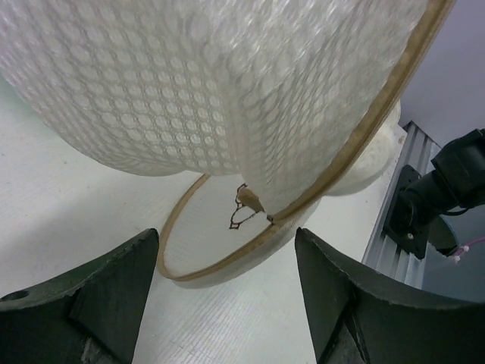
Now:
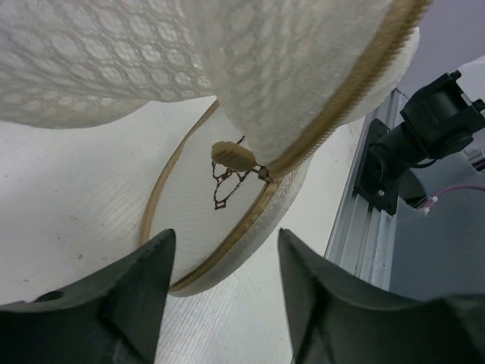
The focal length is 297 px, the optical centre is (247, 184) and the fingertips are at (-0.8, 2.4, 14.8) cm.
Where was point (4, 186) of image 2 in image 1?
[85, 195]
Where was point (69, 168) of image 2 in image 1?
[137, 186]
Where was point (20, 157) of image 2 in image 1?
[100, 173]
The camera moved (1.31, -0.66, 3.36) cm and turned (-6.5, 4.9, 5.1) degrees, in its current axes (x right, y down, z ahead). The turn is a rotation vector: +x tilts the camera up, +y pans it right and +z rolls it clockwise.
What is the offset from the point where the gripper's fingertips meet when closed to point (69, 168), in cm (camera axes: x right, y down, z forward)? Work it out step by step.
In image 1: (137, 186)
Lens distortion: small
Corrected for the turn = (137, 186) rotated by (6.5, -4.9, -5.1) degrees = (106, 163)
Parallax in x = 106 - 69 = 37 px
Pixels from centre = 106 - 247 = -141 px
Depth = (focal length * move right - pixels from centre * move ahead) / parallax = (297 * 1.31 - (-141) * 3.36) / 37 = (389.07 - (-473.76)) / 37 = 862.83 / 37 = 23.3 cm
Right of the camera ≈ -14.2 cm
Down from the camera ≈ -1.2 cm
From the fingertips = (right, down, depth) - fingertips = (-14.2, -1.2, 23.3) - (-0.8, 2.4, 14.8) = (-13.4, -3.6, 8.5) cm
Between the fingers? no
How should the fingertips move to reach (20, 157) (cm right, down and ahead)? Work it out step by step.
In image 1: (100, 173)
Lens distortion: small
Corrected for the turn = (100, 173) rotated by (6.5, -4.9, -5.1) degrees = (64, 153)
Parallax in x = 64 - 20 = 44 px
Pixels from centre = 64 - 247 = -183 px
Depth = (focal length * move right - pixels from centre * move ahead) / parallax = (297 * 1.31 - (-183) * 3.36) / 44 = (389.07 - (-614.88)) / 44 = 1003.95 / 44 = 22.8 cm
Right of the camera ≈ -17.7 cm
Down from the camera ≈ -2.1 cm
From the fingertips = (right, down, depth) - fingertips = (-17.7, -2.1, 22.8) - (-0.8, 2.4, 14.8) = (-16.9, -4.5, 8.0) cm
Between the fingers? no
